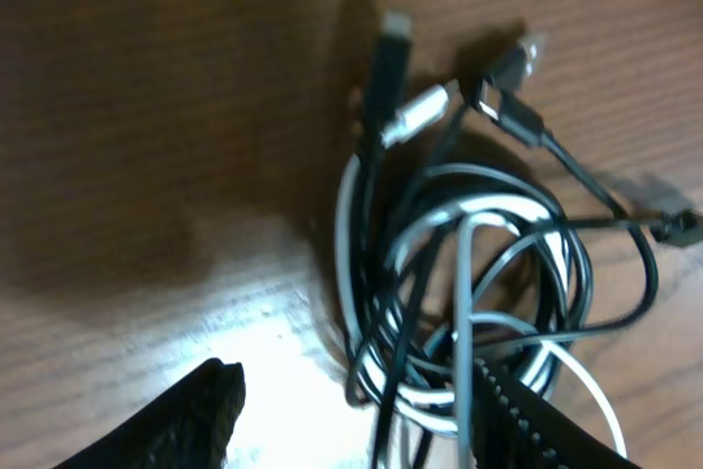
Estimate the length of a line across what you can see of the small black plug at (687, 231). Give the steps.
Actual size ≈ 1.4 cm
Edges: (680, 211), (692, 244)
Apparent size = √((692 − 680)² + (244 − 211)²) = 35 px
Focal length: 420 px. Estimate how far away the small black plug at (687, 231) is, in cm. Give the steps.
Distance from the camera = focal length × actual size ÷ apparent size = 420 × 1.4 ÷ 35 = 16.8 cm
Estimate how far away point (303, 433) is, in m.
0.144
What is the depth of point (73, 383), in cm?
11.8
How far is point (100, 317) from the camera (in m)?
0.117
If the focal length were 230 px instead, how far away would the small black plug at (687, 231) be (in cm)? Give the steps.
Distance from the camera = focal length × actual size ÷ apparent size = 230 × 1.4 ÷ 35 = 9.2 cm
